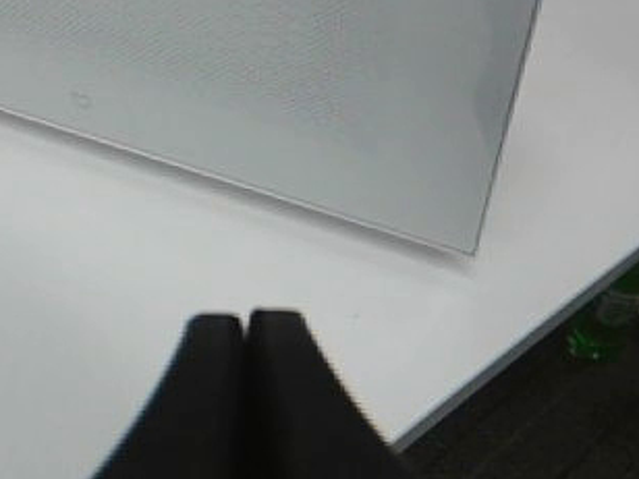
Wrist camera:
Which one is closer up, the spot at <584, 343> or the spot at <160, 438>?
The spot at <160, 438>.
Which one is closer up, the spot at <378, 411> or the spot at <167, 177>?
The spot at <378, 411>.
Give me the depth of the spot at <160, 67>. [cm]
Roughly 38.2 cm.
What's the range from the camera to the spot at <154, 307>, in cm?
Roughly 41.5 cm.
